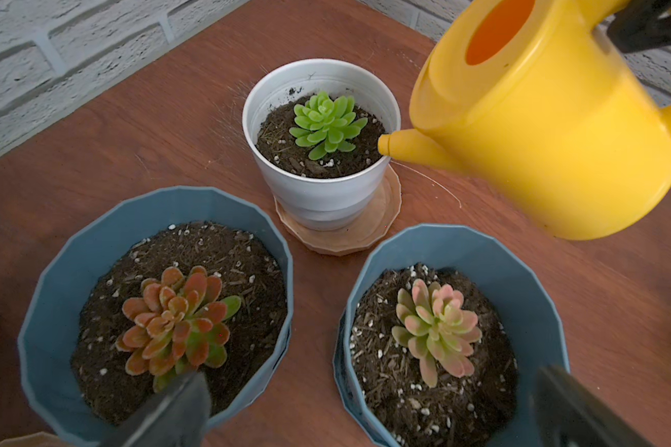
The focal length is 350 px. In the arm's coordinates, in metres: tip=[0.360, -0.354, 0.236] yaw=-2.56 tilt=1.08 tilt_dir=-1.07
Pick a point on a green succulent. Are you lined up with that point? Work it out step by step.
Green succulent: pixel (327, 120)
Going straight down, the gripper lands at: (329, 418)
Offset right in the picture ≈ -0.021 m
Offset up in the picture ≈ 0.206 m
Picture right, in the arm's axes = (cos(yaw), sin(yaw)) = (cos(-2.56), sin(-2.56)) = (-0.836, -0.549)
Picture up, in the arm's axes = (-sin(yaw), cos(yaw)) = (0.549, -0.836)
Move = offset right × picture right + offset up × picture up = -0.021 × (-0.836, -0.549) + 0.206 × (0.549, -0.836) = (0.131, -0.161) m
New position = tip + move = (0.360, -0.354) + (0.131, -0.161) = (0.491, -0.515) m
Length of the move = √(0.131² + (-0.161)²) = 0.208 m
Lined up (within 0.02 m)? 0.208 ≥ 0.02, so no
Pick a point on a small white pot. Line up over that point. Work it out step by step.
Small white pot: pixel (324, 204)
Going straight down, the gripper lands at: (329, 418)
Offset right in the picture ≈ -0.018 m
Offset up in the picture ≈ 0.144 m
Picture right, in the arm's axes = (cos(yaw), sin(yaw)) = (cos(-2.56), sin(-2.56)) = (-0.836, -0.549)
Picture up, in the arm's axes = (-sin(yaw), cos(yaw)) = (0.549, -0.836)
Move = offset right × picture right + offset up × picture up = -0.018 × (-0.836, -0.549) + 0.144 × (0.549, -0.836) = (0.094, -0.111) m
New position = tip + move = (0.360, -0.354) + (0.094, -0.111) = (0.454, -0.465) m
Length of the move = √(0.094² + (-0.111)²) = 0.145 m
Lined up to begin with (within 0.02 m)? 0.145 ≥ 0.02, so no
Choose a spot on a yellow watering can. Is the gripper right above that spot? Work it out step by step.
Yellow watering can: pixel (533, 112)
Going straight down, the gripper lands at: (329, 418)
Offset right in the picture ≈ 0.060 m
Offset up in the picture ≈ 0.085 m
Picture right, in the arm's axes = (cos(yaw), sin(yaw)) = (cos(-2.56), sin(-2.56)) = (-0.836, -0.549)
Picture up, in the arm's axes = (-sin(yaw), cos(yaw)) = (0.549, -0.836)
Move = offset right × picture right + offset up × picture up = 0.060 × (-0.836, -0.549) + 0.085 × (0.549, -0.836) = (-0.003, -0.104) m
New position = tip + move = (0.360, -0.354) + (-0.003, -0.104) = (0.357, -0.458) m
Length of the move = √((-0.003)² + (-0.104)²) = 0.104 m
Lined up (within 0.02 m)? 0.104 ≥ 0.02, so no
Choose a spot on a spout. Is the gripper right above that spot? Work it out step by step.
Spout: pixel (409, 146)
Going straight down, the gripper lands at: (329, 418)
Offset right in the picture ≈ 0.026 m
Offset up in the picture ≈ 0.110 m
Picture right, in the arm's axes = (cos(yaw), sin(yaw)) = (cos(-2.56), sin(-2.56)) = (-0.836, -0.549)
Picture up, in the arm's axes = (-sin(yaw), cos(yaw)) = (0.549, -0.836)
Move = offset right × picture right + offset up × picture up = 0.026 × (-0.836, -0.549) + 0.110 × (0.549, -0.836) = (0.039, -0.106) m
New position = tip + move = (0.360, -0.354) + (0.039, -0.106) = (0.399, -0.460) m
Length of the move = √(0.039² + (-0.106)²) = 0.113 m
Lined up (within 0.02 m)? 0.113 ≥ 0.02, so no
